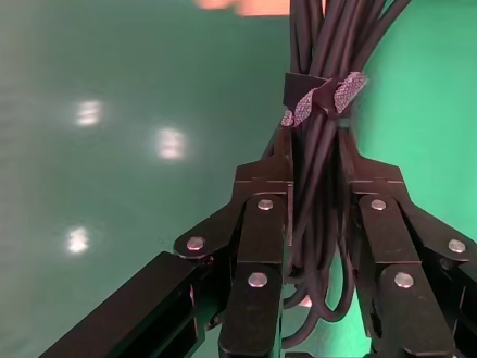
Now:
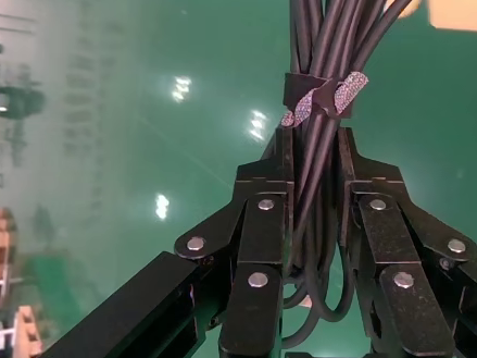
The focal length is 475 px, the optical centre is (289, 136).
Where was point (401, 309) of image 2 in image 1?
on the gripper
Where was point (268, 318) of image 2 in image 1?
on the gripper
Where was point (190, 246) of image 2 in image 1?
on the gripper
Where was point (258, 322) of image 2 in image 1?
on the gripper
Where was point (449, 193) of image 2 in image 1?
hidden
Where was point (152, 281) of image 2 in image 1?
on the gripper
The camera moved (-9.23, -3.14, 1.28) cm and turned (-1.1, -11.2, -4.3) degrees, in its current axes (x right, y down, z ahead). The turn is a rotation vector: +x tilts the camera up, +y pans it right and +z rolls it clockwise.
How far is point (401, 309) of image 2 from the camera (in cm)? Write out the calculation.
Same point in image 1: it moves with the camera, so can't triangulate
Depth by eye ≈ 8.7 cm
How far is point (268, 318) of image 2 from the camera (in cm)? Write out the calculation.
Same point in image 1: it moves with the camera, so can't triangulate
Depth by eye ≈ 8.6 cm
